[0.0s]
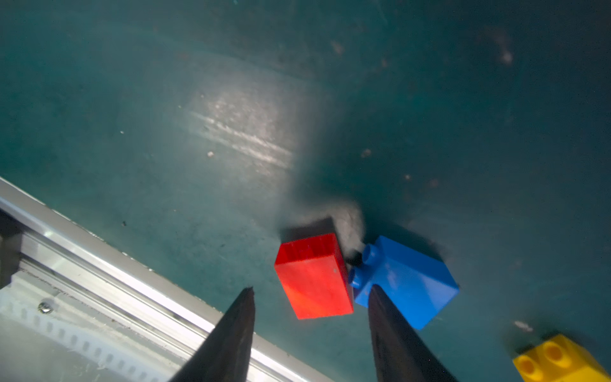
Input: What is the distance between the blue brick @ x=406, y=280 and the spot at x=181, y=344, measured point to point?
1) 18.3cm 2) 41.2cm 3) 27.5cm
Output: 1
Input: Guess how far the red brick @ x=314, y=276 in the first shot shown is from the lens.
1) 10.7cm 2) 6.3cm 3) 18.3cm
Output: 1
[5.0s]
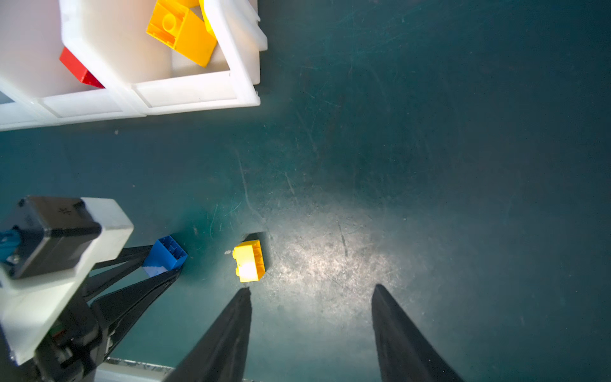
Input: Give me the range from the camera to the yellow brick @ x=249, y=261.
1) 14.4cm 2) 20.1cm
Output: 2
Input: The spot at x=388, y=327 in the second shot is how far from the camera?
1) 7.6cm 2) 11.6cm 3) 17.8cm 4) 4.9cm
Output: 1
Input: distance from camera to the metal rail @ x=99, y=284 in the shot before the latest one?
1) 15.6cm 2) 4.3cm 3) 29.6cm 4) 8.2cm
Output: 1
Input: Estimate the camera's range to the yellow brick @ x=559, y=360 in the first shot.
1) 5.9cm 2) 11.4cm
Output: 2
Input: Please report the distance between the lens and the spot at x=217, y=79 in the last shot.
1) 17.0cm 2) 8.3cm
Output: 1
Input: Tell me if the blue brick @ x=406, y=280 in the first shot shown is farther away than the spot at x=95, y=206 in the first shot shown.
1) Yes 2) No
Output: 2
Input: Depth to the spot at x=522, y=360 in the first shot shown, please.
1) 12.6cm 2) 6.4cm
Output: 1
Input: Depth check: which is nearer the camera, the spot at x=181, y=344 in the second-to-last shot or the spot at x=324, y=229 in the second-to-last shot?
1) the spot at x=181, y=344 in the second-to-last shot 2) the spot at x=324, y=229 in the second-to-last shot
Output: 2
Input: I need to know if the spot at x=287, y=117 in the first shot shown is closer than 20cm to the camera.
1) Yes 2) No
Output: 1
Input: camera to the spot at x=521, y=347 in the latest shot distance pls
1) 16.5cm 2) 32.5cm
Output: 1
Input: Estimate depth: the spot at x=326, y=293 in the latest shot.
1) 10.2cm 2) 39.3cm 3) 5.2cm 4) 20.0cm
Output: 4
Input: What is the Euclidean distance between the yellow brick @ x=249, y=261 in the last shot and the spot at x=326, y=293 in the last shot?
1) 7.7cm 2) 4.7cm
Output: 1
